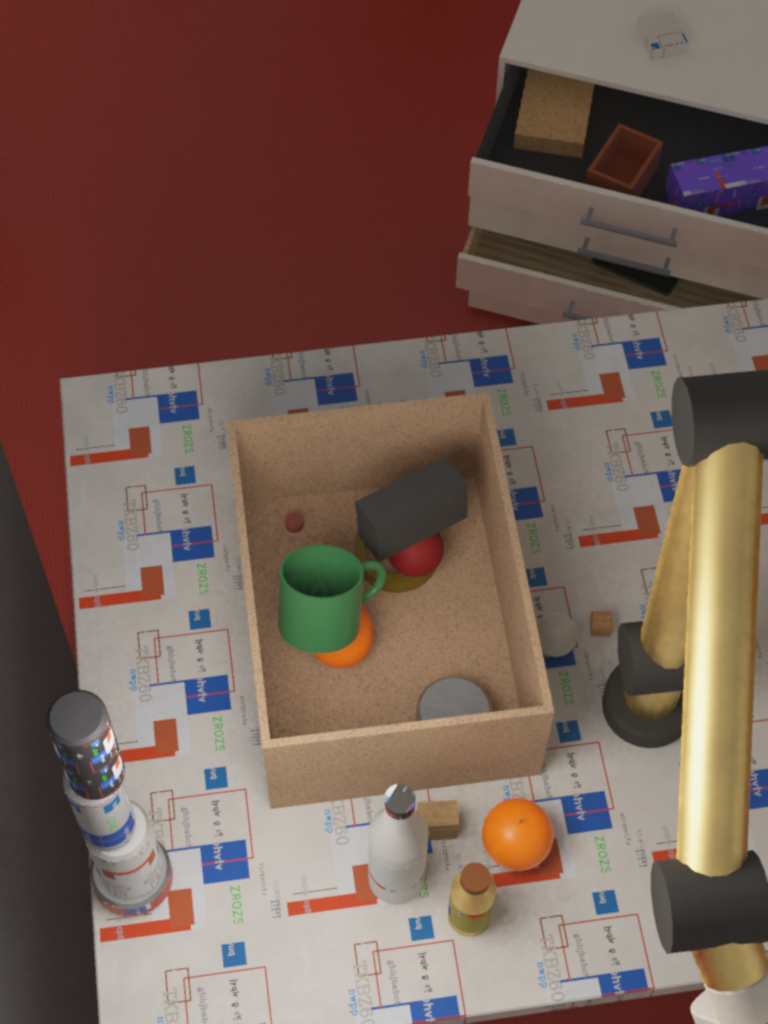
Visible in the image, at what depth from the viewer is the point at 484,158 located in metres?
2.897

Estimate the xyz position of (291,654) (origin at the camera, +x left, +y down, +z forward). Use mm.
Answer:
(106, 164, 1981)

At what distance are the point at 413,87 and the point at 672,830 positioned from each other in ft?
6.905

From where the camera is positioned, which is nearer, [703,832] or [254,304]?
[703,832]

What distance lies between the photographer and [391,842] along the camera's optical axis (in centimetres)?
169.9

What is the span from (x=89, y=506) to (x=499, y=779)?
0.597 m

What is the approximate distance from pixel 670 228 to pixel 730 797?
5.090 ft

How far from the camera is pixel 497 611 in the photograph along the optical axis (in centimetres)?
201.1

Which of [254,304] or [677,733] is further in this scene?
[254,304]

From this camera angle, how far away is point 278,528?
2.065m

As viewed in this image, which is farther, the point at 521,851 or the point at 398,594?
the point at 398,594

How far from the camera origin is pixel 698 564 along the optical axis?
57.70 inches

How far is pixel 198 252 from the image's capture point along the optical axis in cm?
334.5

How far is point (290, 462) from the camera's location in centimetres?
202.0

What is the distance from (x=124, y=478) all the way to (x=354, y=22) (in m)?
1.872

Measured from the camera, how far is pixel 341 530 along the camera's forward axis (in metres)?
2.065

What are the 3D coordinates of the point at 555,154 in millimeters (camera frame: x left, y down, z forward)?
(-293, -610, 2944)
